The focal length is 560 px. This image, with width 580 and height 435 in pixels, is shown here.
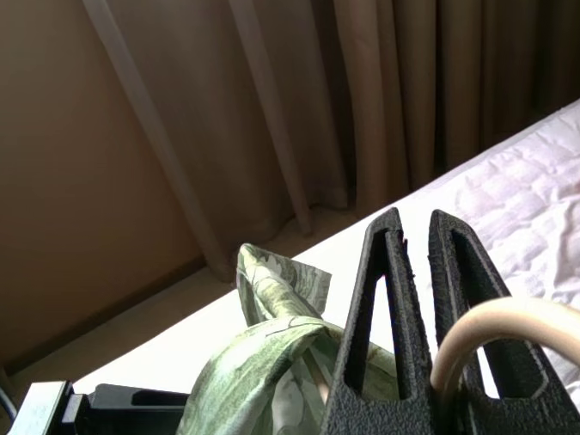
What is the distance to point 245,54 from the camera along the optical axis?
171.6cm

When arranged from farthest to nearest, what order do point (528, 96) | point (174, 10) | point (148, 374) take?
point (528, 96) > point (174, 10) > point (148, 374)

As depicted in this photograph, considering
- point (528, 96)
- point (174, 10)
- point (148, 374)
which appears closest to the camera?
point (148, 374)

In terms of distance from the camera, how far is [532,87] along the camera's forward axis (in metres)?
1.981

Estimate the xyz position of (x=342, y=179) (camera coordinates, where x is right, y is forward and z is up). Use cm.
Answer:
(19.3, 197.5, 13.6)

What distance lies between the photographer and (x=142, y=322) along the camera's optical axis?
1.930 metres

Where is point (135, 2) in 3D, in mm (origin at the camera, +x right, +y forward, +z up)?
(-394, 1543, 561)

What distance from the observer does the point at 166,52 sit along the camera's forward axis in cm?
166.2

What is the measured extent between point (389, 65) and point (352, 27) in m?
0.160

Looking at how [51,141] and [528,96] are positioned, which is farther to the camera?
[528,96]

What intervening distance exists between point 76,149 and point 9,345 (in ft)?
2.149

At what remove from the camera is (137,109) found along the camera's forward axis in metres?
1.647

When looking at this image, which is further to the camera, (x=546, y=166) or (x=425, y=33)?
(x=425, y=33)

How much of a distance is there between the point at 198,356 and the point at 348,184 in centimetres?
123.4

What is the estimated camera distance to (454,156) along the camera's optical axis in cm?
187.7

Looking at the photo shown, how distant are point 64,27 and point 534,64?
4.974ft

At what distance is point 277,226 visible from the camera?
2.087m

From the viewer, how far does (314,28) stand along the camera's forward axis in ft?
5.582

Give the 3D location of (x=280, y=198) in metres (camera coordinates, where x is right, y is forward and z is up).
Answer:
(-0.027, 2.042, 0.069)

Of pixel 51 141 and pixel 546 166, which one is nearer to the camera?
pixel 546 166

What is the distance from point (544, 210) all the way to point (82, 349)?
1.528 m

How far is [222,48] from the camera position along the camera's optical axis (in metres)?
1.691

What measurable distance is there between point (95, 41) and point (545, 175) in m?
1.179
